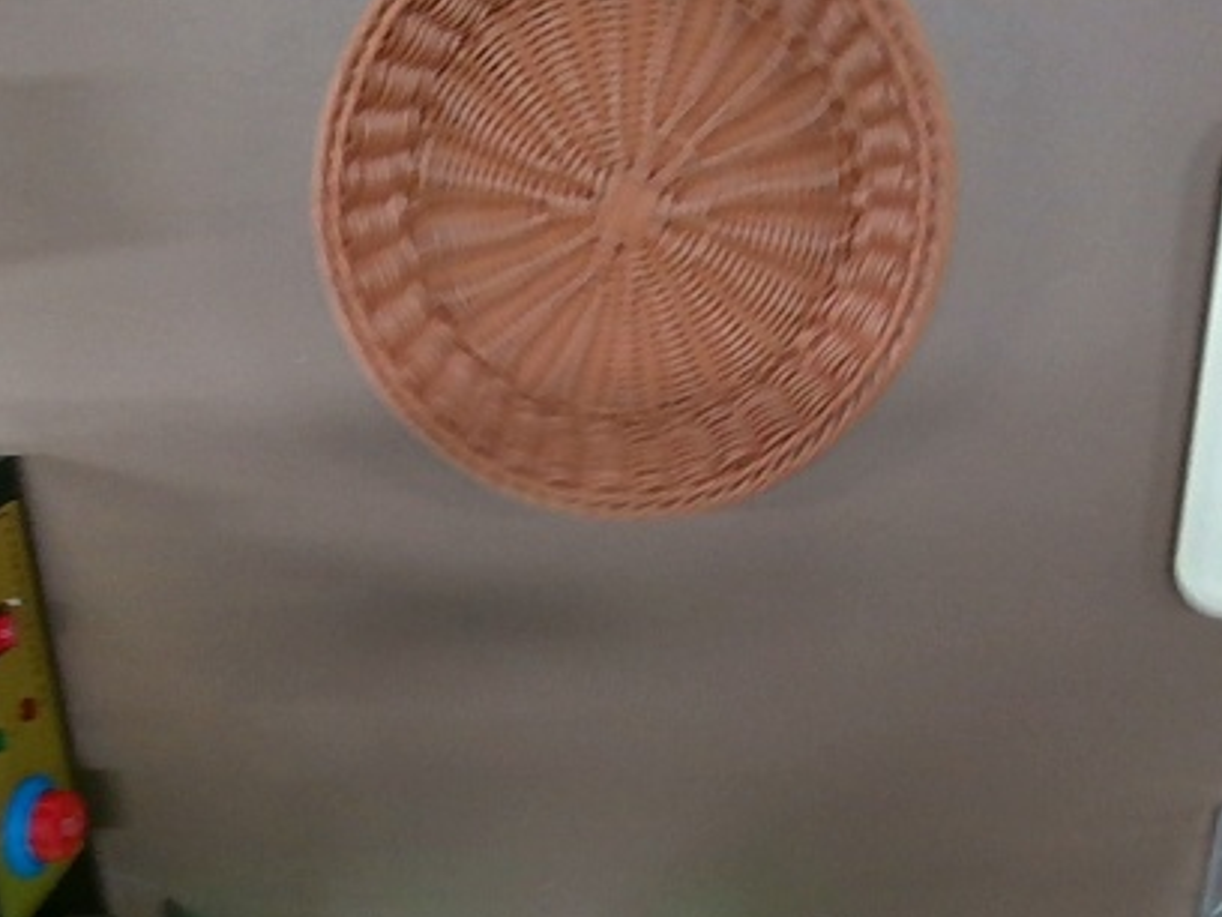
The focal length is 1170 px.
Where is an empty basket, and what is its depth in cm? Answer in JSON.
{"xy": [633, 181], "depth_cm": 57.4}
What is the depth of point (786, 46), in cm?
54.2
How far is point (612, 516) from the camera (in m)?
0.59
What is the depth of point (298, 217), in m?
0.60
